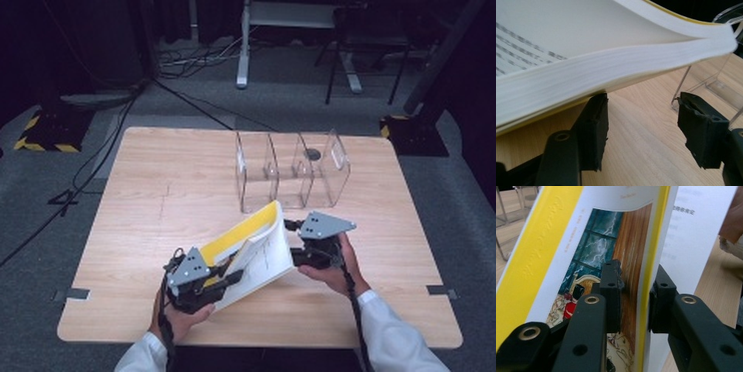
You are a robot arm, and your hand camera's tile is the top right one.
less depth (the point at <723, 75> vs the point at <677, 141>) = The point at <677, 141>.
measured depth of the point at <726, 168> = 2.6 inches.
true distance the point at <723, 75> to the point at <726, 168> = 13.3 inches.
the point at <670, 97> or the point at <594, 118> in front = The point at <594, 118>.
